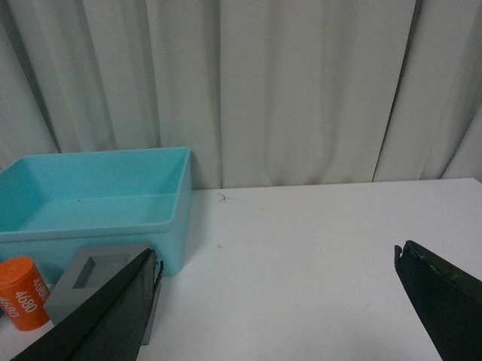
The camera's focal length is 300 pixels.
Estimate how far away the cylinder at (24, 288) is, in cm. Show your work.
Actual size: about 9.0 cm
Edges: (24, 256), (24, 330)
Apparent size = 330 - 256 = 74 px
Distance = focal length * actual size / apparent size = 300 * 9.0 / 74 = 36.5 cm
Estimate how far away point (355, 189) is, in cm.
62.0
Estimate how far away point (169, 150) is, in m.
0.563
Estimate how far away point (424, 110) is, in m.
0.541
